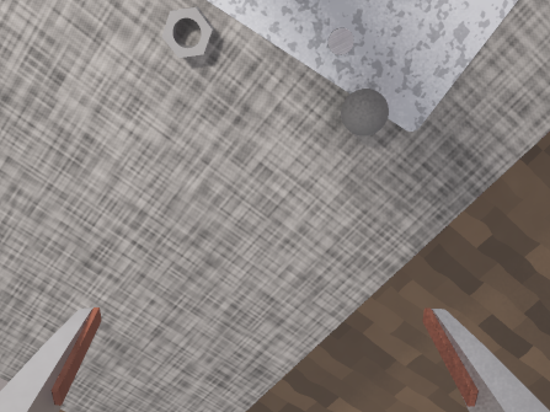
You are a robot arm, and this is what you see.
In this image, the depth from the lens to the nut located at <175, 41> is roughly 42 centimetres.
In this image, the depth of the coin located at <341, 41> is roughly 44 centimetres.
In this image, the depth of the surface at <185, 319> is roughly 57 centimetres.
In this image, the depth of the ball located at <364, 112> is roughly 43 centimetres.
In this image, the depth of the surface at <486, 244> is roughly 132 centimetres.
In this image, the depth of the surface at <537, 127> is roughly 49 centimetres.
